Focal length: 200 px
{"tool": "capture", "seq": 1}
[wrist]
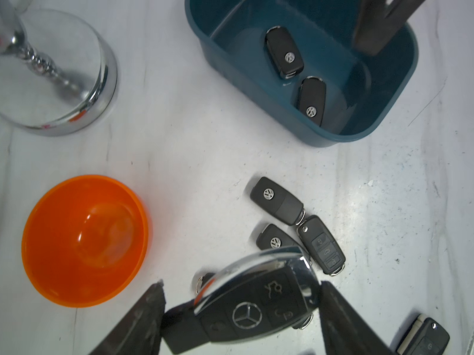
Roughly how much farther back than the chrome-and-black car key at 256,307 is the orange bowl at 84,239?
134 millimetres
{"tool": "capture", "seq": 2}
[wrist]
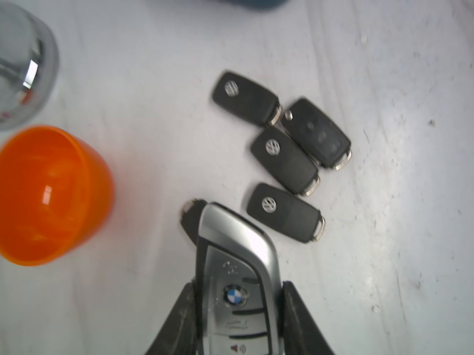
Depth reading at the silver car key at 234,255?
79 millimetres
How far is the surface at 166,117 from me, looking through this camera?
215 millimetres
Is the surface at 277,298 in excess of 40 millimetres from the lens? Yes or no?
yes
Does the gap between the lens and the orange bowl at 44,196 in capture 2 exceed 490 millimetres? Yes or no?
no
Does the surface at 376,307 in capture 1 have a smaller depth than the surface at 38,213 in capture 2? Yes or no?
no
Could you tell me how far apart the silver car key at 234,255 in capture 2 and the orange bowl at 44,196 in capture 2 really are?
232 millimetres
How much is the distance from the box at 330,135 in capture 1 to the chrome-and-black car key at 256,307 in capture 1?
170 millimetres
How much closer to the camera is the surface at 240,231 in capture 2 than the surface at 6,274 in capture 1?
147 millimetres
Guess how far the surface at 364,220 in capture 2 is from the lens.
177 millimetres
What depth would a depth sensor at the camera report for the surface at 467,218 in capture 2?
165 millimetres
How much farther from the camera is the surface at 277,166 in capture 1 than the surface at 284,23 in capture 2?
54 millimetres
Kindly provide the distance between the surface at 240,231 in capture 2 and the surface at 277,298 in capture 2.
28 millimetres
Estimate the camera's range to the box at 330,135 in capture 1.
198 millimetres
